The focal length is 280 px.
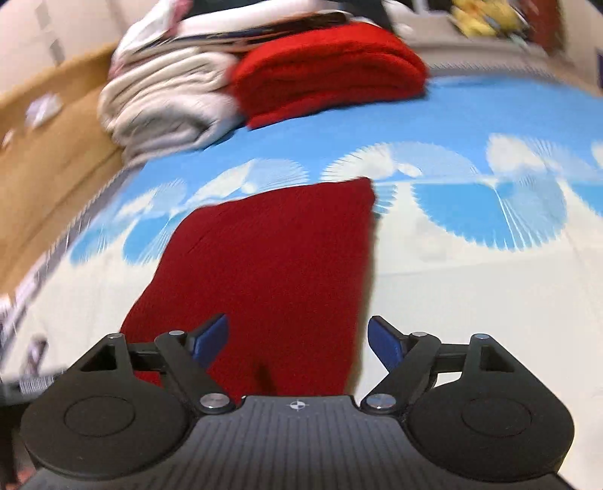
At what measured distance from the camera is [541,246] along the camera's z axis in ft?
0.813

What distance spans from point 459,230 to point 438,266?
0.223 feet

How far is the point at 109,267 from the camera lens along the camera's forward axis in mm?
496

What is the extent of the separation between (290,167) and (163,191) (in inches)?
14.62

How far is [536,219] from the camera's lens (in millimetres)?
276

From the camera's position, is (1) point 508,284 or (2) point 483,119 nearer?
(1) point 508,284

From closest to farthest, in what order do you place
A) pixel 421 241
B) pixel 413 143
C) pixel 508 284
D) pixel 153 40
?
pixel 508 284
pixel 421 241
pixel 413 143
pixel 153 40

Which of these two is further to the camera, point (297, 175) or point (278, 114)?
point (278, 114)

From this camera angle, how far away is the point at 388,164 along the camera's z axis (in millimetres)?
466

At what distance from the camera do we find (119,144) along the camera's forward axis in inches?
36.46

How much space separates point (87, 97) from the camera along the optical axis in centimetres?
78.6

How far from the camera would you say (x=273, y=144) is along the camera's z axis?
67.8 cm

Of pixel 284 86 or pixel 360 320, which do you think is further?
pixel 284 86

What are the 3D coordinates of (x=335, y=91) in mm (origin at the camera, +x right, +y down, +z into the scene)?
(109, -471, 721)

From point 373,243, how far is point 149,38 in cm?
105.4

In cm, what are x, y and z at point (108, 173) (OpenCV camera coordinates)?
(-80.7, -33.9, 96.7)

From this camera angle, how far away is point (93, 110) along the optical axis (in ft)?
2.730

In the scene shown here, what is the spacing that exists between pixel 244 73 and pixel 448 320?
2.599 ft

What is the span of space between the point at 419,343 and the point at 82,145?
4.090ft

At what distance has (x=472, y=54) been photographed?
33.20 inches

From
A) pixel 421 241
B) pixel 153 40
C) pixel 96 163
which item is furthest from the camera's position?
pixel 96 163

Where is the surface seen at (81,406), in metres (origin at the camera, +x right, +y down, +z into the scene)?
(-0.049, 0.035, 0.042)

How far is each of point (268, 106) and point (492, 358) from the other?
878 mm
